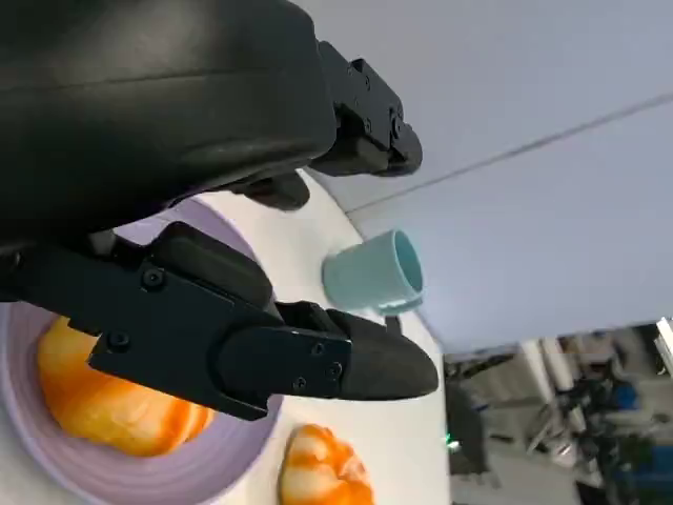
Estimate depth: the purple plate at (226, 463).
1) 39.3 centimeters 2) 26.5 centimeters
2)
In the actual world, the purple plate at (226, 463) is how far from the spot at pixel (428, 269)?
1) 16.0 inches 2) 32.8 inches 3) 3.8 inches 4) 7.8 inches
1)
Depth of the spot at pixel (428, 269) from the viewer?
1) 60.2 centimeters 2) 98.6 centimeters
1)
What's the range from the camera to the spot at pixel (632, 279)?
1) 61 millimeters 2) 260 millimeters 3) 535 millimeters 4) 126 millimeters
3)
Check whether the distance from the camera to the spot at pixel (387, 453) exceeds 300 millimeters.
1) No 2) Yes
2)
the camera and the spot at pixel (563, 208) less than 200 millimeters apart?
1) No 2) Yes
1)
